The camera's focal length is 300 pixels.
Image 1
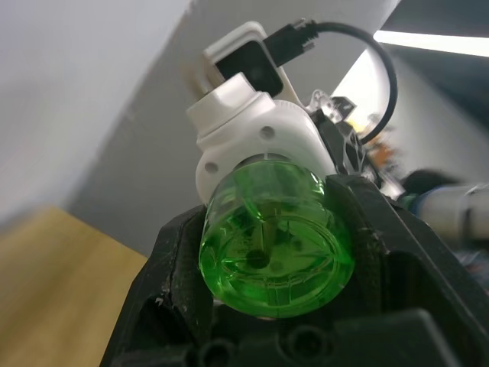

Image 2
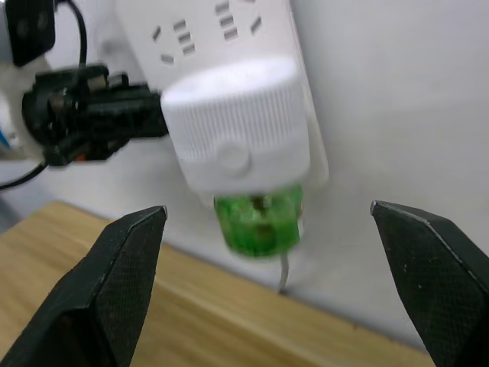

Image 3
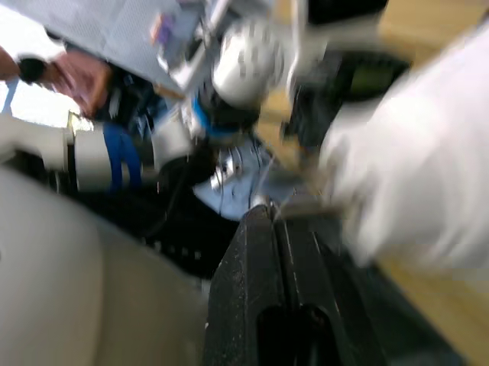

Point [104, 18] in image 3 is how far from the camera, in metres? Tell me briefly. It's about 1.314 m away.
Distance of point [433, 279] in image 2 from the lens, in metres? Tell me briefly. About 0.070 m from the camera.
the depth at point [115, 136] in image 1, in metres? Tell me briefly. It's roughly 0.671 m from the lens.
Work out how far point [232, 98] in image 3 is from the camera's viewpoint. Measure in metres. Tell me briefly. Depth: 0.258 m.
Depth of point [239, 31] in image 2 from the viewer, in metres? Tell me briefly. Looks like 0.159 m.
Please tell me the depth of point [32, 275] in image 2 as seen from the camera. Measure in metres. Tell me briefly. I'd estimate 0.442 m.
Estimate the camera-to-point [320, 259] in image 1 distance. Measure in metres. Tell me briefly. Around 0.088 m.
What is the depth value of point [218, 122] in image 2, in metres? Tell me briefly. Maybe 0.111 m.
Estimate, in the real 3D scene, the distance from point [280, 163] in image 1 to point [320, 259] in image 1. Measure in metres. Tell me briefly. They're about 0.034 m apart.
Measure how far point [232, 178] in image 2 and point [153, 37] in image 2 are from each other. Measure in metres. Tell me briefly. Roughly 0.116 m in a straight line.
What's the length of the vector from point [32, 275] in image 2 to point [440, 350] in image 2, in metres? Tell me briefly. About 0.532 m, straight-line.
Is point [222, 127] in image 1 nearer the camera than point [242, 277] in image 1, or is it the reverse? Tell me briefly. That's point [242, 277] in image 1.
